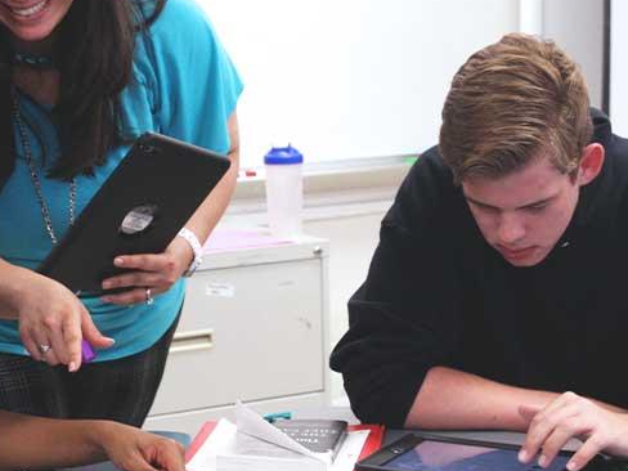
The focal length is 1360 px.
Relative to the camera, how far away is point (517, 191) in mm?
1555

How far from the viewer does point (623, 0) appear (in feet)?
11.9

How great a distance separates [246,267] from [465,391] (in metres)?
1.33

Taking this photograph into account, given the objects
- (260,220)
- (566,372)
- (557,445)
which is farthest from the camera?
(260,220)

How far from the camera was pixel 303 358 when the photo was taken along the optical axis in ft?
9.94

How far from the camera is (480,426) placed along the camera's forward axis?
1639mm

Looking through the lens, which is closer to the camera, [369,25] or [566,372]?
[566,372]

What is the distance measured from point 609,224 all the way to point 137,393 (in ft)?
2.15

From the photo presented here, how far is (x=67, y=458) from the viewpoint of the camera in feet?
4.88

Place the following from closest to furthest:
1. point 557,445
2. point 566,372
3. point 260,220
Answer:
point 557,445, point 566,372, point 260,220

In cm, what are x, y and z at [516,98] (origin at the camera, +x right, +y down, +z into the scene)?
(22, -15, 154)

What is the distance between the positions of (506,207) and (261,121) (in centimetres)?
179

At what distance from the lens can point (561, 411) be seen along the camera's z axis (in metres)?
1.50

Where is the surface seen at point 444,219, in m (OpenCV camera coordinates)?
(0.16, -0.02, 1.73)

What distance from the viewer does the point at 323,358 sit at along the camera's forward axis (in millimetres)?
3064

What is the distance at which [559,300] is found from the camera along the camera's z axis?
1.70 metres

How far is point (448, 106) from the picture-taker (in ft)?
5.19

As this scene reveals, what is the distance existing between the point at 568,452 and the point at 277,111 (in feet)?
6.33

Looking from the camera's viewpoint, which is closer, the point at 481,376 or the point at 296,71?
the point at 481,376

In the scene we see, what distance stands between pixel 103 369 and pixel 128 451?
347 mm

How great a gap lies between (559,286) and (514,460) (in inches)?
10.7

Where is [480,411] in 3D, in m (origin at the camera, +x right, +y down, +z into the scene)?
(0.19, 0.21, 1.63)

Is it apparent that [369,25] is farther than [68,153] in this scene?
Yes
